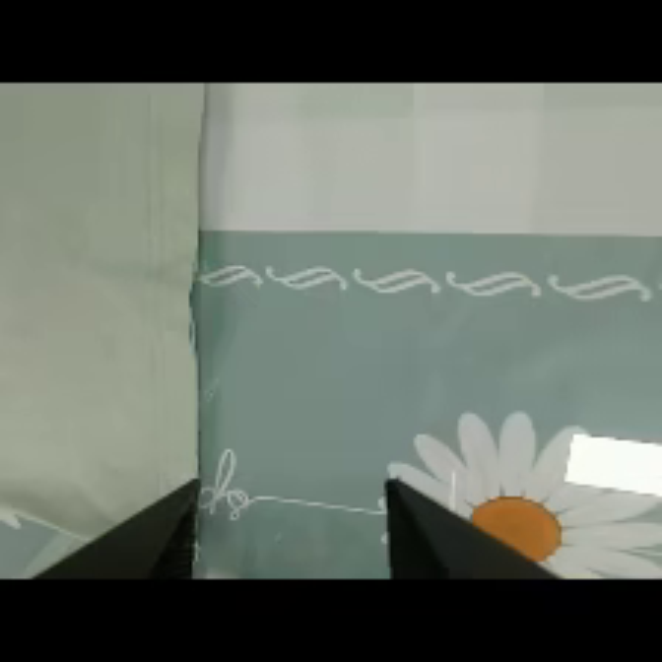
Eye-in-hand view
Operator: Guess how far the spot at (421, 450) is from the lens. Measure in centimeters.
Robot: 31.9 cm
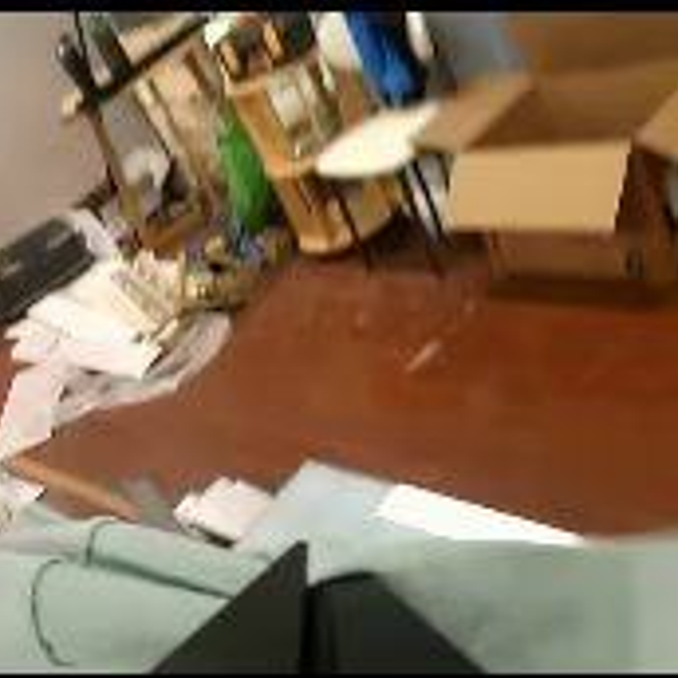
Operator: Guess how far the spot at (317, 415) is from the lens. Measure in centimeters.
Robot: 113.9 cm
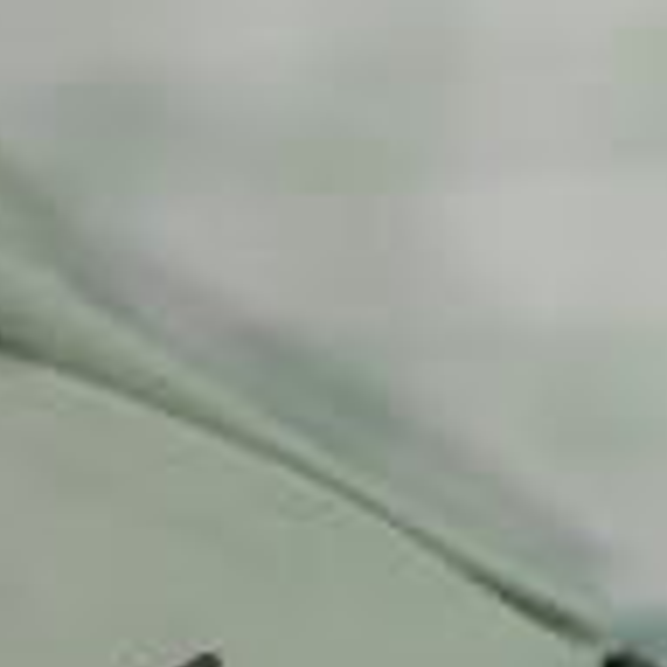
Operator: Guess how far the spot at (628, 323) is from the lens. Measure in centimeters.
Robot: 39.3 cm
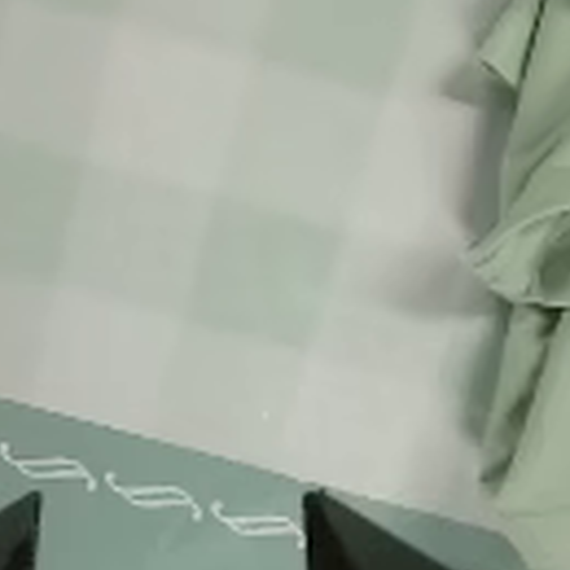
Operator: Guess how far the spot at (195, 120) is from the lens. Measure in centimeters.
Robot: 30.7 cm
